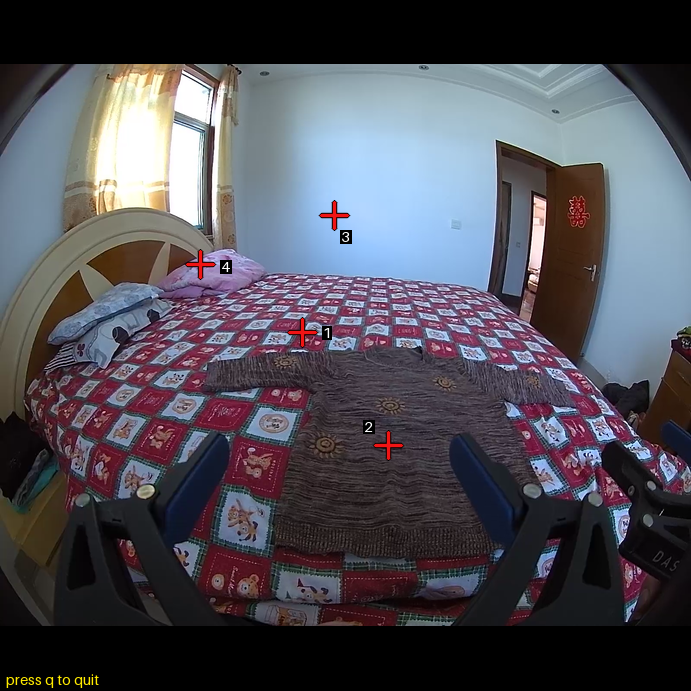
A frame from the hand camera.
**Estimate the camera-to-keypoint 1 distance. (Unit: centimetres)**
78.1 cm.

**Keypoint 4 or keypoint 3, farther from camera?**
Keypoint 3.

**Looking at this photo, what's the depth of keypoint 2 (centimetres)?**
38.9 cm.

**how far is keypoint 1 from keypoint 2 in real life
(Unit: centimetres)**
48.2 cm.

